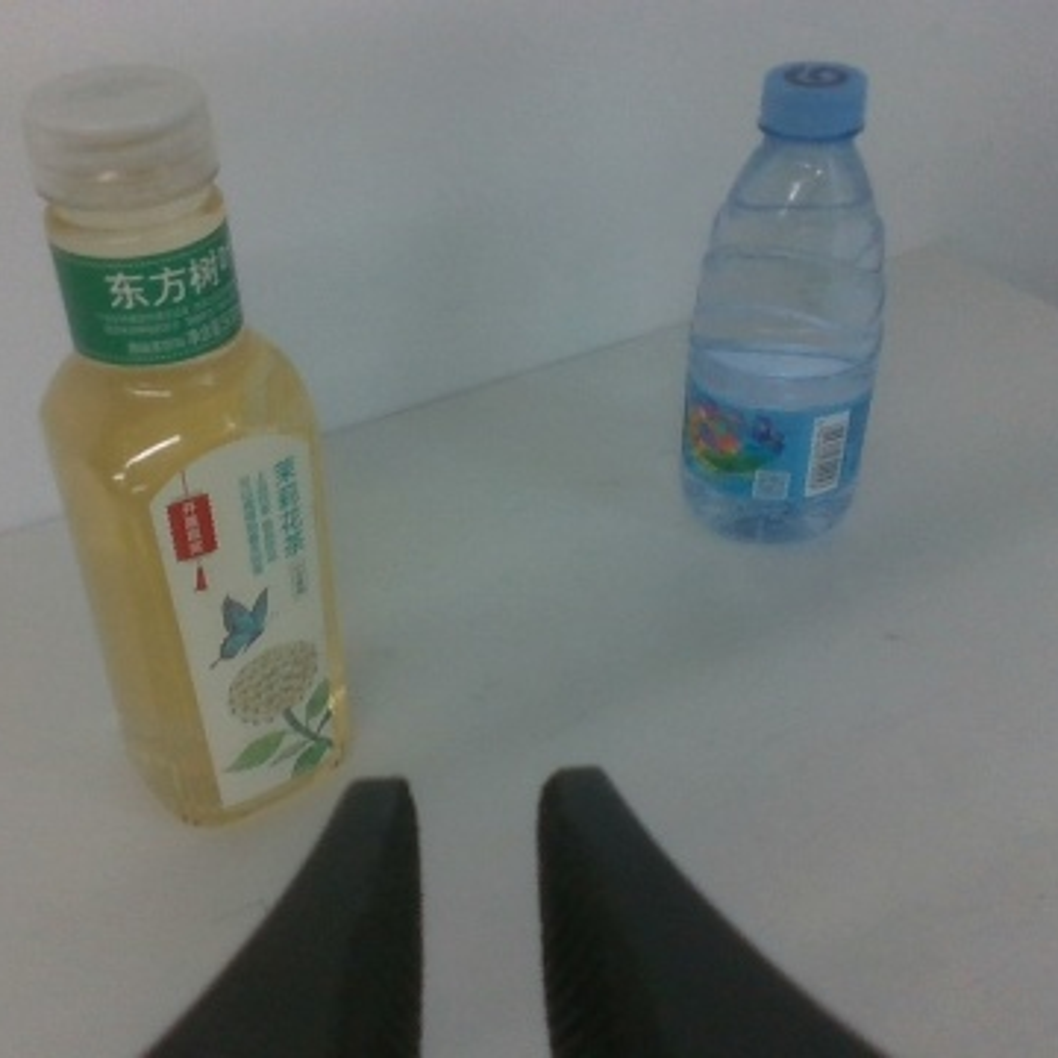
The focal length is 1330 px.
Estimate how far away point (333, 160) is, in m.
0.513
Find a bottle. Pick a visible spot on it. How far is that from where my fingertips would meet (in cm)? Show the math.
Where the fingertips would meet: pixel (496, 874), depth ~ 11.9 cm
Bottle: pixel (177, 407), depth ~ 31.8 cm
Forward = object depth - fingertip depth = 31.8 - 11.9 = 19.9 cm
Right of the fingertips ~ -6.9 cm
Down from the fingertips ~ -6.0 cm
Total distance = sqrt(forward**2 + right**2 + down**2) = sqrt(19.9**2 + (-6.9)**2 + (-6.0)**2) = 21.9 cm
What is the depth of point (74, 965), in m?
0.361
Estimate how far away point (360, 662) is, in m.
0.463
